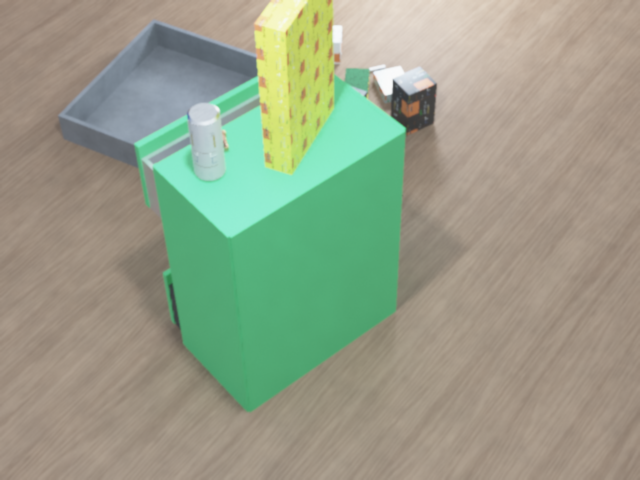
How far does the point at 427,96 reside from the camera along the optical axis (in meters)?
2.69

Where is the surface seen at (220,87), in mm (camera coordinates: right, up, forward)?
(-245, 375, 2870)

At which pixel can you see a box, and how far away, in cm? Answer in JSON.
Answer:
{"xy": [294, 77], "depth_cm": 182.5}

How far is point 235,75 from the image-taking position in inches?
114.13

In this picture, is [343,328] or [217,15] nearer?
[343,328]

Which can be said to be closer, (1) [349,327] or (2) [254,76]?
(1) [349,327]

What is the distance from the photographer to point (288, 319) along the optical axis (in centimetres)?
213.8

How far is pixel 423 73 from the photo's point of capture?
8.870 feet

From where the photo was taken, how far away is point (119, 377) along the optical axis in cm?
230.9

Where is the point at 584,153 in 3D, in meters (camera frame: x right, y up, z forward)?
(0.612, 0.200, 2.702)

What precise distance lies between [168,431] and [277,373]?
235 millimetres

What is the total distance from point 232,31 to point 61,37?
0.44m

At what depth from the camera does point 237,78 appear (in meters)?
2.89

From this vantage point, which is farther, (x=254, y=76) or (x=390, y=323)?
(x=254, y=76)

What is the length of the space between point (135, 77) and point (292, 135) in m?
1.11

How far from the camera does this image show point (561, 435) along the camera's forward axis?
2205mm

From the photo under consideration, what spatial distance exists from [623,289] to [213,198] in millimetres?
972

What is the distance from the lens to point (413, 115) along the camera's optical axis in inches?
106.82
